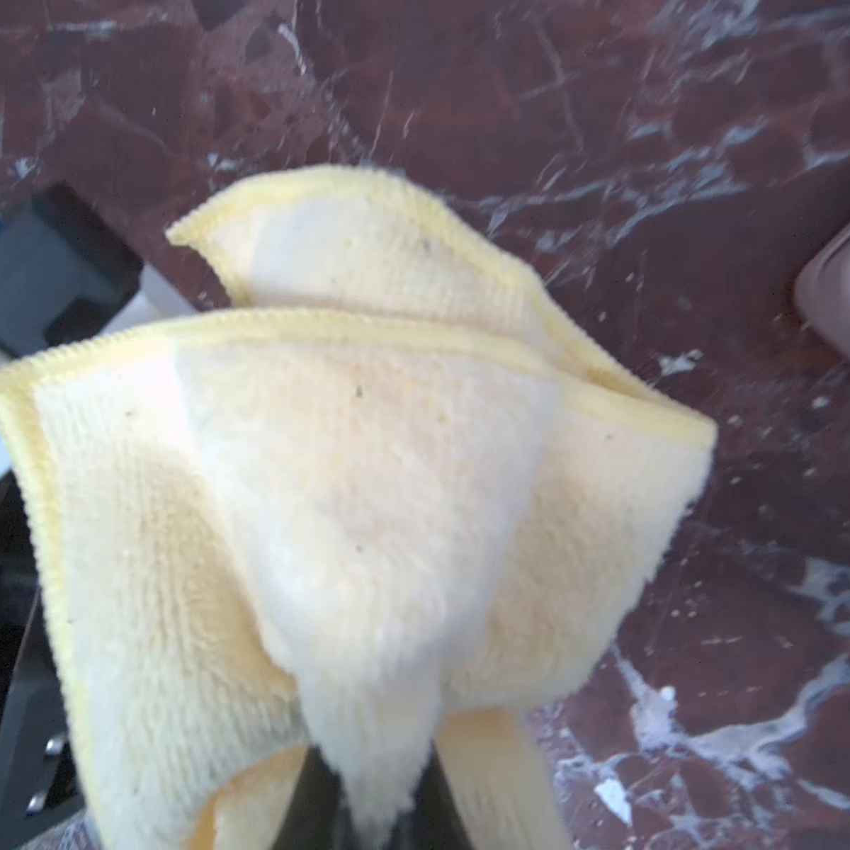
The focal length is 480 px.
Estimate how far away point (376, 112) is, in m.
0.223
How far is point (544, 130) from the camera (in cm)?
20.9
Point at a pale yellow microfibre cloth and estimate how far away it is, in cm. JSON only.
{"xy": [357, 508], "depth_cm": 7.2}
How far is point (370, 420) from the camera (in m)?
0.074
